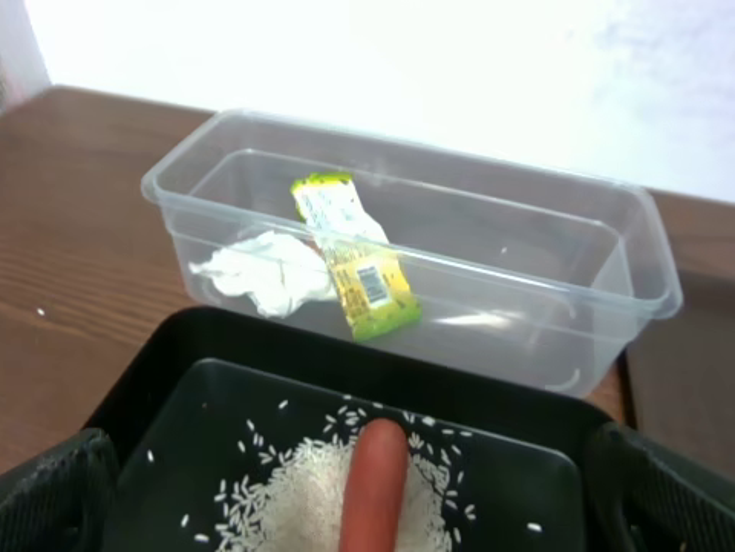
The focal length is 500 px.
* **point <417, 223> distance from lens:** 16.5 in
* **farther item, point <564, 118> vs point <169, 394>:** point <564, 118>
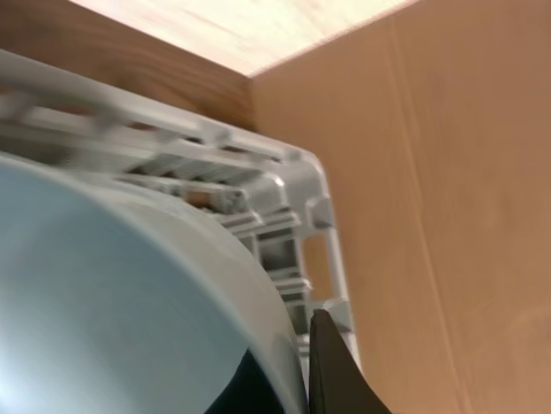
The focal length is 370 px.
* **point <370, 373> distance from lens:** 15.4 in
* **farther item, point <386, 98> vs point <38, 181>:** point <386, 98>
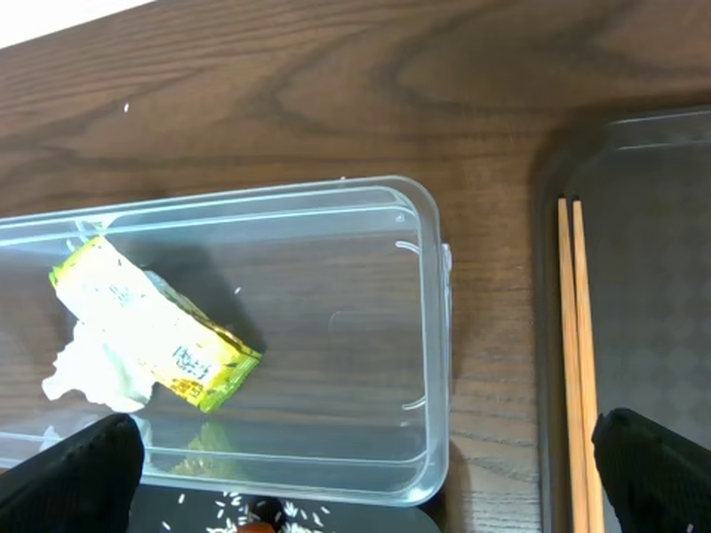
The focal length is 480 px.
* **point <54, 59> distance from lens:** 15.8 in
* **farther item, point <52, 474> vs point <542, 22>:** point <542, 22>
